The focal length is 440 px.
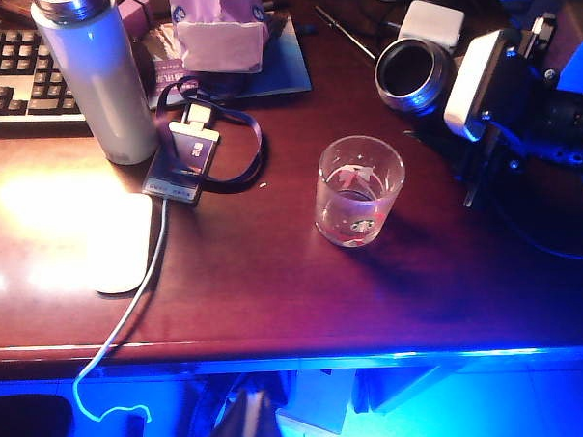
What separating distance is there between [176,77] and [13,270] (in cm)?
29.5

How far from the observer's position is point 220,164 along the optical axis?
51.1 centimetres

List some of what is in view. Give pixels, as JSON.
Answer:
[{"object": "glass cup", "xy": [357, 192]}]

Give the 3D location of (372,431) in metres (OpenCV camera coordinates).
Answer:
(0.203, 0.538, 1.102)

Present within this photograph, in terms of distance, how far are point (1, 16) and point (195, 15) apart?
315 mm

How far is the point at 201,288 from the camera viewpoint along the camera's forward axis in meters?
0.435

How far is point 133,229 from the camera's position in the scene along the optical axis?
1.499 ft

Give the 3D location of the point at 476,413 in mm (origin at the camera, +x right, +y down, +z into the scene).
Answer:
(480, 506, 1133)

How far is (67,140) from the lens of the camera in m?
0.523

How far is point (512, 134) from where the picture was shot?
1.125 feet

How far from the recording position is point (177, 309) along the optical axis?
42.4 cm

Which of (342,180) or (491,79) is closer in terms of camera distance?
(491,79)

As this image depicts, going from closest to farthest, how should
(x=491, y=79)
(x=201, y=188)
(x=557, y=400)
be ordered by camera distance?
(x=491, y=79)
(x=201, y=188)
(x=557, y=400)

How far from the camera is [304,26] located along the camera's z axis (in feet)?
2.075

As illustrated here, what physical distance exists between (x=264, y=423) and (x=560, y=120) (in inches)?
13.72

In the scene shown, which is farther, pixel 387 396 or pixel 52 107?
pixel 387 396

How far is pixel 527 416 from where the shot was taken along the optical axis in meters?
1.137

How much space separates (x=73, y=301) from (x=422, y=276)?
1.130ft
